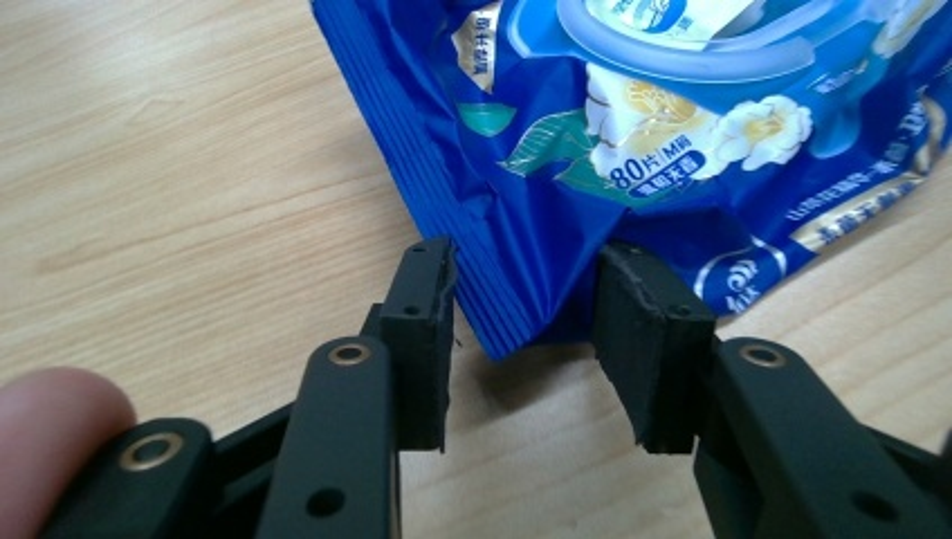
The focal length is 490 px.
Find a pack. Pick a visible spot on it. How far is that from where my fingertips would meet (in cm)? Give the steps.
Where the fingertips would meet: pixel (517, 301), depth ≈ 11.4 cm
Pack: pixel (528, 293), depth ≈ 9.4 cm
Ahead = object depth − fingertip depth = 9.4 − 11.4 = -2.0 cm
Right of the fingertips ≈ 0.1 cm
Down from the fingertips ≈ -0.3 cm
Straight-line distance = √(ahead² + right² + down²) = √((-2.0)² + 0.1² + (-0.3)²) = 2.0 cm
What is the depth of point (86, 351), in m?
0.135
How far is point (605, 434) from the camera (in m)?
0.109
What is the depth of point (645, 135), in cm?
11.7
